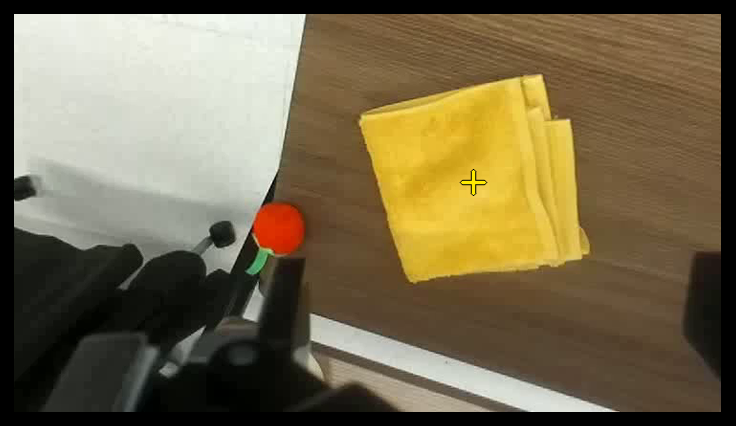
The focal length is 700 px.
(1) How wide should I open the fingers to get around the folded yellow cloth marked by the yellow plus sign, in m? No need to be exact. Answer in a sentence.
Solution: The width of the folded yellow cloth marked by the yellow plus sign is 0.19m.
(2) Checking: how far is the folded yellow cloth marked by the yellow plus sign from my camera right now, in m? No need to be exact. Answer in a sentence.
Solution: The folded yellow cloth marked by the yellow plus sign has a depth from the camera of 0.67m.
